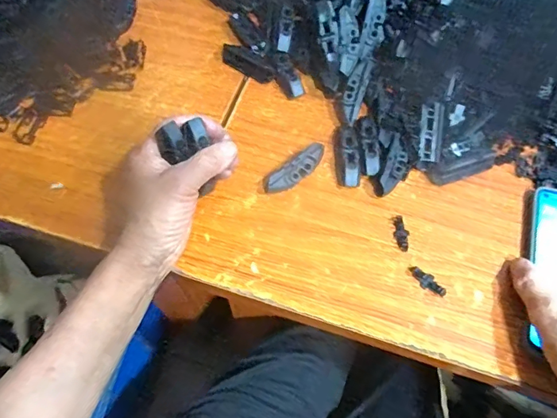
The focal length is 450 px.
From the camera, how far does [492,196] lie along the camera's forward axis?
0.438 meters

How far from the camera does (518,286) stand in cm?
37.1

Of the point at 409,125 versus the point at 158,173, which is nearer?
the point at 158,173

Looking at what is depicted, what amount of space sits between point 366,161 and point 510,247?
0.154 meters

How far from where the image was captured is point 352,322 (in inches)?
14.84

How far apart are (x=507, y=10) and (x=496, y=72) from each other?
0.058 metres

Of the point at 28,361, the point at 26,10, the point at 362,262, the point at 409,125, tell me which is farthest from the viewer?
the point at 26,10

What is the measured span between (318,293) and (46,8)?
18.17 inches

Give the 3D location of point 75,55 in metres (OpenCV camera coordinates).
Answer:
(-0.233, -0.176, 0.511)

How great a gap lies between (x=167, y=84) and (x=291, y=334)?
0.319 m

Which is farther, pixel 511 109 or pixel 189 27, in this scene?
pixel 189 27

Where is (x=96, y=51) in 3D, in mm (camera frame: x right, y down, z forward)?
(-212, -183, 519)

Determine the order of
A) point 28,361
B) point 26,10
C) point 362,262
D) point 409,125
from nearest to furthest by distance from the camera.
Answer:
point 28,361, point 362,262, point 409,125, point 26,10

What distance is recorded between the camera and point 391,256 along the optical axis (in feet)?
1.327

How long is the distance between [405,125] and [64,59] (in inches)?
15.16

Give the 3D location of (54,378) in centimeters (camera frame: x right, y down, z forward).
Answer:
(-16.3, 12.3, 32.4)

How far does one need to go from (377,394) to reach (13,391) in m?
0.349

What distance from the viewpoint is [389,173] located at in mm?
424

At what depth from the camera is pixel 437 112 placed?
0.451 meters

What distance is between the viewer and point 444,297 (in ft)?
1.271

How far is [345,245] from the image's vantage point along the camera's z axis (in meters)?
0.411

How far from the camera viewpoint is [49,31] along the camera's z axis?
520mm
